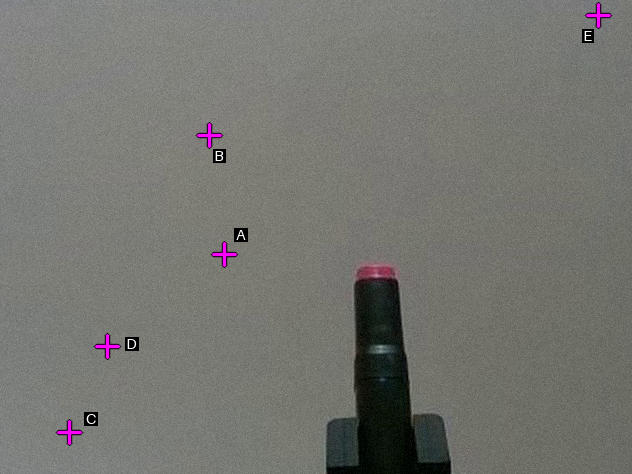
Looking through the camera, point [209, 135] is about 14.7 in away.
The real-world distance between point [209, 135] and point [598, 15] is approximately 8.5 in.
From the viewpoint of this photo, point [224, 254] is 14.7 in away.
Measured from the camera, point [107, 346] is 15.6 in away.
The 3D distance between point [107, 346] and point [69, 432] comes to 2.4 in.
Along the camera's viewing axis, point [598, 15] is 12.2 in out.
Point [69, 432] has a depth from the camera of 16.0 in.
